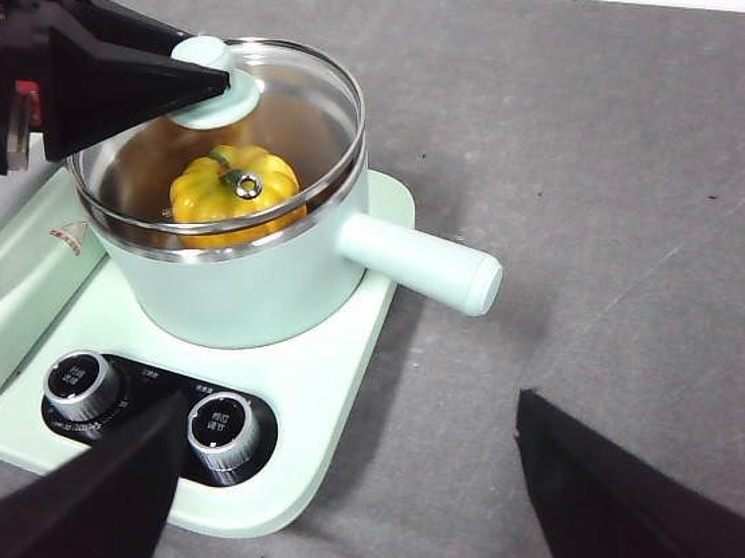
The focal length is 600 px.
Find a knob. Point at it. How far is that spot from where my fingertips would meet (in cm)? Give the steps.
Where the fingertips would meet: at (355, 412), depth ≈ 12.3 cm
Knob: at (81, 384), depth ≈ 31.2 cm
Forward = object depth − fingertip depth = 31.2 − 12.3 = 18.9 cm
Right of the fingertips ≈ -13.9 cm
Down from the fingertips ≈ 3.1 cm
Straight-line distance = √(forward² + right² + down²) = √(18.9² + (-13.9)² + 3.1²) = 23.7 cm
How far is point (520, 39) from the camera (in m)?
0.628
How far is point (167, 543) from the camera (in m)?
0.335
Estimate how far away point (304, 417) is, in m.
0.315
